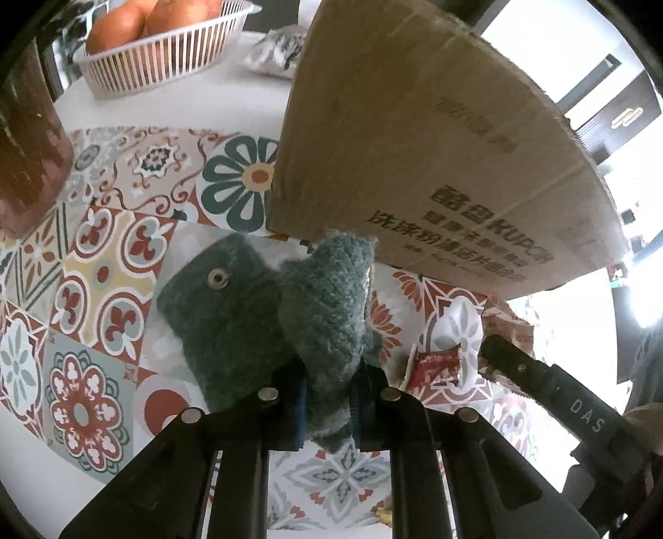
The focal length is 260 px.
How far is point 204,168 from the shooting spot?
16.7 centimetres

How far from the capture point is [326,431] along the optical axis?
96 millimetres

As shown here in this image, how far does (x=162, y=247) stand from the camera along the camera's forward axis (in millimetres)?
142

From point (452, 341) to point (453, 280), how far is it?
0.050 m

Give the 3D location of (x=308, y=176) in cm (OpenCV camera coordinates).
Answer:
(-0.9, -4.7, 10.7)

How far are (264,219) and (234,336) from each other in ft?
0.279

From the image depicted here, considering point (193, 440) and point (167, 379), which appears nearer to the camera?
point (193, 440)

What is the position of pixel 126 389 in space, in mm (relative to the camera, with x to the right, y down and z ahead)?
(-125, 67, 110)

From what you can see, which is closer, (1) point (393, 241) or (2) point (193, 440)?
(2) point (193, 440)

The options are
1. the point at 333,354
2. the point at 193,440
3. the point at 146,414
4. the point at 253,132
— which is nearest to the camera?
the point at 193,440

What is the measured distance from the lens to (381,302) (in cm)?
17.7

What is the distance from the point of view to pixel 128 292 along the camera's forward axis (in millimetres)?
127

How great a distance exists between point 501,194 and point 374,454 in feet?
0.558

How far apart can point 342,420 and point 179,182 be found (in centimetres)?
18.9

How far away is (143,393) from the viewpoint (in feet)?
0.373

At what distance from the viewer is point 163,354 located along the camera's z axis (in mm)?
125

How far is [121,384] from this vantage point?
0.110 m
